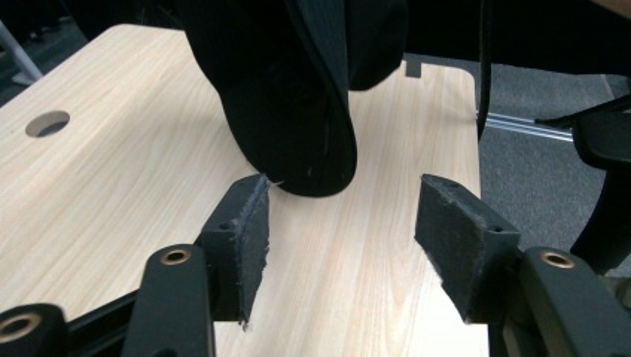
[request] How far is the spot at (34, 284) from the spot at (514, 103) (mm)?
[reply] 1724 millimetres
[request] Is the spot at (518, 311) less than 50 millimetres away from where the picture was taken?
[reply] no
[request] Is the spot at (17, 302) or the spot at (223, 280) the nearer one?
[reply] the spot at (223, 280)
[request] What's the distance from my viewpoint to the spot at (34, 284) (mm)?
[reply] 275 millimetres
